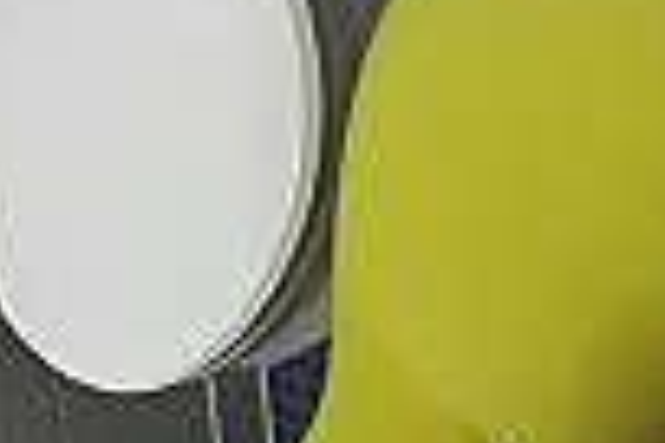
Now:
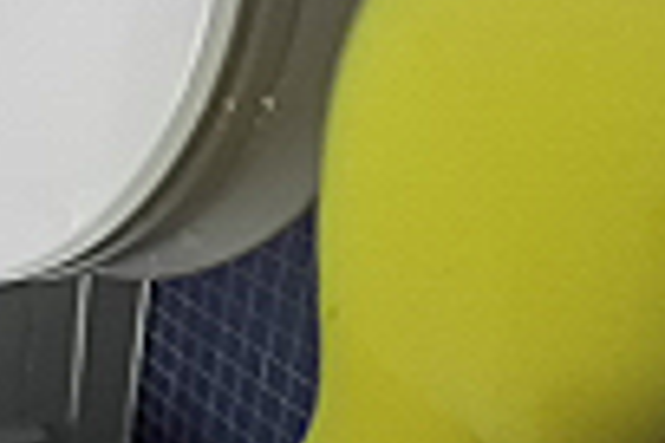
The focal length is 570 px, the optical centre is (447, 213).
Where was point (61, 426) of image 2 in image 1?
out of view
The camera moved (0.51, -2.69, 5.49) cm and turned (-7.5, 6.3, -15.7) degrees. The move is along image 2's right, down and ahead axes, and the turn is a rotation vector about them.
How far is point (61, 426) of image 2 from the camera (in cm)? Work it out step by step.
Same point in image 1: out of view, so can't triangulate
Depth ~ 101.0 cm
